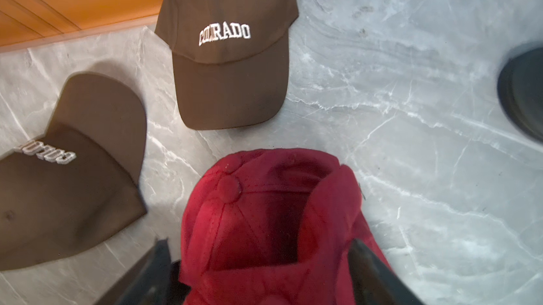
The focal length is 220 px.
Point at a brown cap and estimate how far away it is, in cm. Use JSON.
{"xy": [230, 7], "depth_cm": 24.2}
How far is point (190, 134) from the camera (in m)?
0.296
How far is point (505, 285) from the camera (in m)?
0.217
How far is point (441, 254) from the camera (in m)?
0.229
